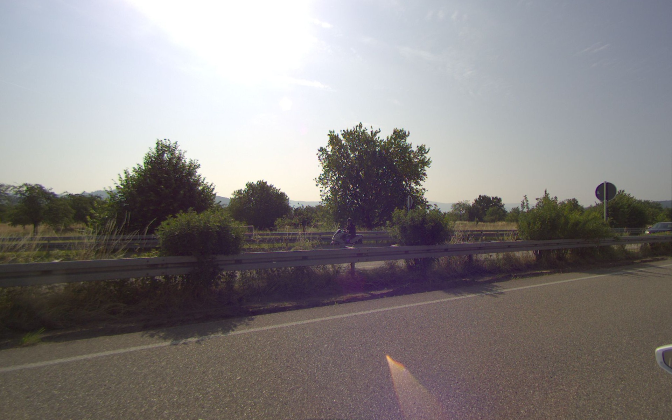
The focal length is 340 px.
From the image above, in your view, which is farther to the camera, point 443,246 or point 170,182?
point 170,182

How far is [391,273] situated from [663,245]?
16913 mm

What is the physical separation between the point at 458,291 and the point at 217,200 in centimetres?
1535

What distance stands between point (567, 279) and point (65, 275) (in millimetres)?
9811

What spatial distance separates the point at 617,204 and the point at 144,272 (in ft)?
172

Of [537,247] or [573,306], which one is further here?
[537,247]

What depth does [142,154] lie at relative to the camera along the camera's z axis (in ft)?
57.6

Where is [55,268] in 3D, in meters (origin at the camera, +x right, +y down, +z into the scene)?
(-4.01, 0.76, 4.87)

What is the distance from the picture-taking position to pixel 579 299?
626 centimetres

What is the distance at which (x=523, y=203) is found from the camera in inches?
472

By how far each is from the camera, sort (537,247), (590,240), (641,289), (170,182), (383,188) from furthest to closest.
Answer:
1. (383,188)
2. (170,182)
3. (590,240)
4. (537,247)
5. (641,289)

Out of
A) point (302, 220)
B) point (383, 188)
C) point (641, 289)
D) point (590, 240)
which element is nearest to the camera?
point (641, 289)

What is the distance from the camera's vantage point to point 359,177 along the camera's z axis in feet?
102

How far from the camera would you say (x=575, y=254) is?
40.6 feet

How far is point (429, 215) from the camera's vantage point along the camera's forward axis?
8.33 meters

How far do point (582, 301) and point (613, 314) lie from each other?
2.45 ft

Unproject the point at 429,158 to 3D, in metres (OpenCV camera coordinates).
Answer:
(9.02, -5.13, 34.09)

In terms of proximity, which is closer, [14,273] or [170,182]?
[14,273]

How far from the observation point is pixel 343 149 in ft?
110

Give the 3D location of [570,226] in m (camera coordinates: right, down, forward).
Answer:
(7.64, 0.46, 11.35)

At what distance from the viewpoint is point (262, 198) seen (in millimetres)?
62209

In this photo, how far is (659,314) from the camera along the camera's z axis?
5.30 meters

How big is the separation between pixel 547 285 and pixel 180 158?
1646 centimetres
